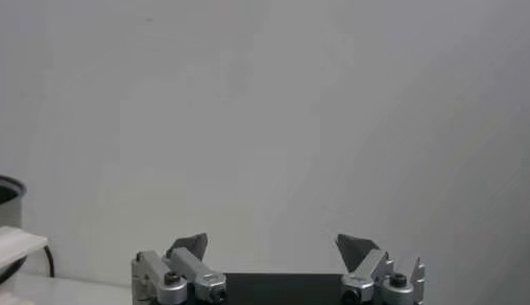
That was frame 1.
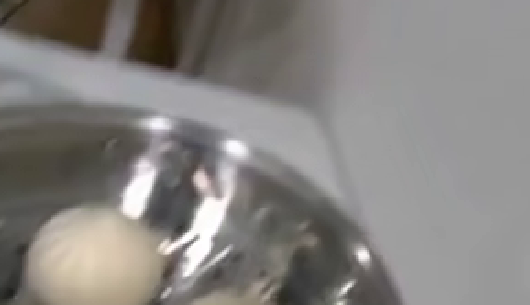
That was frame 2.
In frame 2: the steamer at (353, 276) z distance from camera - 39.5 cm
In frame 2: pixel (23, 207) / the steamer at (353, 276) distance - 21.7 cm
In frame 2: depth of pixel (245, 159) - 44.7 cm
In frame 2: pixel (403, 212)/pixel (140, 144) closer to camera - pixel (140, 144)
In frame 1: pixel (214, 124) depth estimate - 56.3 cm
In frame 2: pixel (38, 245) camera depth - 38.9 cm
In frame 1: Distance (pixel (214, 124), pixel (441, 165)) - 36.6 cm
